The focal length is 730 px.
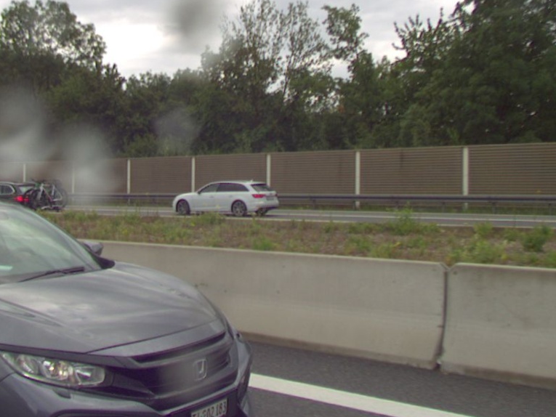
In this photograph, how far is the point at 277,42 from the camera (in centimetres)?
4755

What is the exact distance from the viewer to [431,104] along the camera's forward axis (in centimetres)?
3855

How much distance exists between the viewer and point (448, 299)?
604 cm

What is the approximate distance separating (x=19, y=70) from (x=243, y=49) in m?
17.0

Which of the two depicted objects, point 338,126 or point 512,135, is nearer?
point 512,135

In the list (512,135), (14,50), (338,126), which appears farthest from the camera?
(14,50)

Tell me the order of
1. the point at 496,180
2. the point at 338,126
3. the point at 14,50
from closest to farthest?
the point at 496,180 → the point at 338,126 → the point at 14,50

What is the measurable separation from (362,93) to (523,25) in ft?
47.4

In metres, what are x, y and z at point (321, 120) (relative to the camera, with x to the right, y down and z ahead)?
(2.83, -5.93, 51.28)

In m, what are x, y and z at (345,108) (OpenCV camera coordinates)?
(4.36, -6.60, 50.42)

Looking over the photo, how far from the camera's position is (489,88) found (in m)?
35.2

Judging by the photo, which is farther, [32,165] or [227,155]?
[32,165]

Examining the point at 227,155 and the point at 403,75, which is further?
the point at 403,75

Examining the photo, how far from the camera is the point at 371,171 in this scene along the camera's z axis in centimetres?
3594

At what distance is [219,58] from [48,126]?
17755 mm

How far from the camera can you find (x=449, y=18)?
136 ft

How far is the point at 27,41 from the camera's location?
57115 millimetres

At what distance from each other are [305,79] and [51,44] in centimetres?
2082

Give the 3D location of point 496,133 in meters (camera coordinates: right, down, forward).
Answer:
(9.86, -3.44, 36.02)

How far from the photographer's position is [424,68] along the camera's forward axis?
41854 millimetres

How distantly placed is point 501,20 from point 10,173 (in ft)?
108

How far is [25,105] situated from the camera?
53.8m

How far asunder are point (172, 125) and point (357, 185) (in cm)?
2253
